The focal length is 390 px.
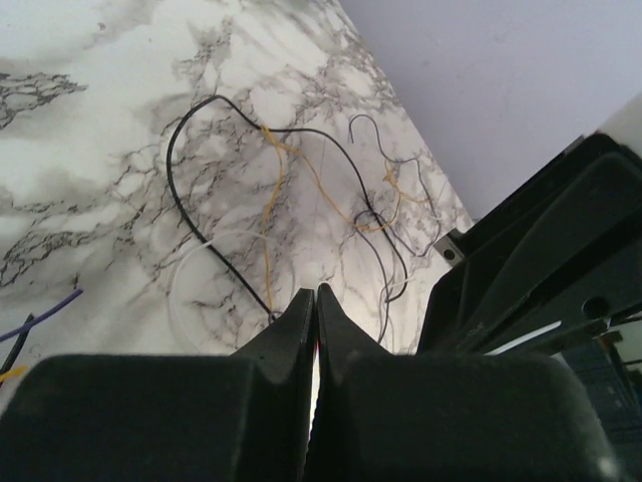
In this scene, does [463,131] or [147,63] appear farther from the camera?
[463,131]

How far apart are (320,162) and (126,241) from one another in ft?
0.73

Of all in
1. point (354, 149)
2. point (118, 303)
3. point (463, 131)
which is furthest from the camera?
point (463, 131)

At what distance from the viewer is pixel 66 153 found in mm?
193

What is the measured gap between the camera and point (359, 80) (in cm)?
56.8

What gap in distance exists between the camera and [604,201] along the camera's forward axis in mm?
143

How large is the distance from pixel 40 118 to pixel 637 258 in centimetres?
26.5

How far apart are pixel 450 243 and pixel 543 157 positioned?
2.040 feet

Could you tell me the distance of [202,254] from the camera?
231 millimetres

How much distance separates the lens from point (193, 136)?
265 millimetres

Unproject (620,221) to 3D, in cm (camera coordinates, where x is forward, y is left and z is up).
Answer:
(14.2, -11.0, 0.8)

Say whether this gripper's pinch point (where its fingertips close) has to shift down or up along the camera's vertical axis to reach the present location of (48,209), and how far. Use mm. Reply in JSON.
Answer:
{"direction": "up", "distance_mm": 33}

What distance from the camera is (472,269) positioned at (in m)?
0.19

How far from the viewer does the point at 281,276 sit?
10.85 inches

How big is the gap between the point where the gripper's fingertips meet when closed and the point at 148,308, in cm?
9.1

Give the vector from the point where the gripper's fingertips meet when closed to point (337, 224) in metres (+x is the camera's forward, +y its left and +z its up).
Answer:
(0.211, -0.022, 0.034)

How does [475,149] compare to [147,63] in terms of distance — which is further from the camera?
[475,149]

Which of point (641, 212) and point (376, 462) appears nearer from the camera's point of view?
point (376, 462)

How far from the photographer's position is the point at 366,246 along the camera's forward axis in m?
0.39

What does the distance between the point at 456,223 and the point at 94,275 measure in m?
0.57

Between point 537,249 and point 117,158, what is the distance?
0.692ft

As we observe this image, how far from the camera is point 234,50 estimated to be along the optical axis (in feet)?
1.14

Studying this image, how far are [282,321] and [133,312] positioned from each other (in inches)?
4.53

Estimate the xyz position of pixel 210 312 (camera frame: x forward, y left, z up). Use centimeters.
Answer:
(21.9, 6.2, -3.9)

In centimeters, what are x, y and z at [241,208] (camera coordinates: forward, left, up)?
(27.2, 5.5, 2.4)

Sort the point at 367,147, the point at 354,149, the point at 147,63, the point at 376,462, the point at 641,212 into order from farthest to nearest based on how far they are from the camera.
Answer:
the point at 367,147 → the point at 354,149 → the point at 147,63 → the point at 641,212 → the point at 376,462

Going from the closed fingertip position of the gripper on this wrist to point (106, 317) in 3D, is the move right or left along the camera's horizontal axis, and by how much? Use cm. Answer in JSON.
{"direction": "left", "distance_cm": 9.1}
